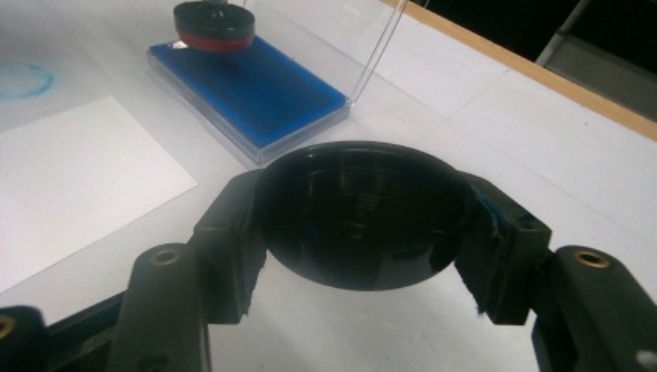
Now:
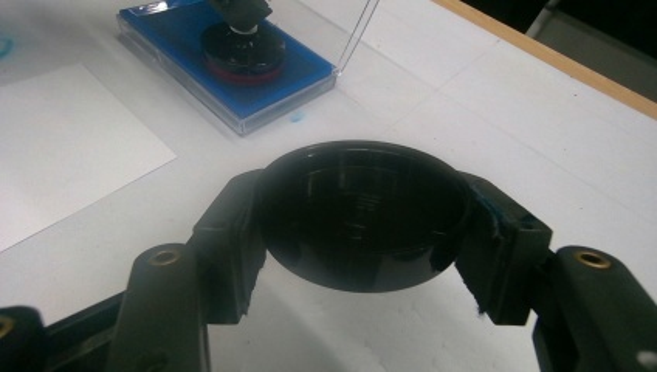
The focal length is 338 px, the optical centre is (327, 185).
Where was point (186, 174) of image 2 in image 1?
[206, 201]
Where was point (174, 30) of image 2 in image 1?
[198, 64]
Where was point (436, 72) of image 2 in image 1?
[446, 101]
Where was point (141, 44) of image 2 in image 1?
[168, 77]
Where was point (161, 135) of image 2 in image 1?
[184, 163]
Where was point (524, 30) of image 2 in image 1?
[534, 58]
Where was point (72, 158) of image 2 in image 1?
[101, 185]
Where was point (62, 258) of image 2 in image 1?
[90, 280]
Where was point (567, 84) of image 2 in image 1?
[578, 113]
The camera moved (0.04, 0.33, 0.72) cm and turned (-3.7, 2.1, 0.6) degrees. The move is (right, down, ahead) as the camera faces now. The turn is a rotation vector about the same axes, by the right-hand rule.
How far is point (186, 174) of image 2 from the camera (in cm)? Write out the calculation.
In image 1: (206, 201)
Lens distortion: small
Corrected for the turn = (206, 201) rotated by (3.7, -2.1, -0.6) degrees = (192, 181)
Parallax in y = 181 - 174 = 7 px, too small to triangulate
Depth by eye ≈ 18.0 cm
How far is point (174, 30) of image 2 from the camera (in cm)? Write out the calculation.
In image 1: (198, 64)
Lens distortion: small
Corrected for the turn = (198, 64) rotated by (3.7, -2.1, -0.6) degrees = (179, 38)
Parallax in y = 38 - 30 = 8 px, too small to triangulate
Depth by eye ≈ 23.2 cm
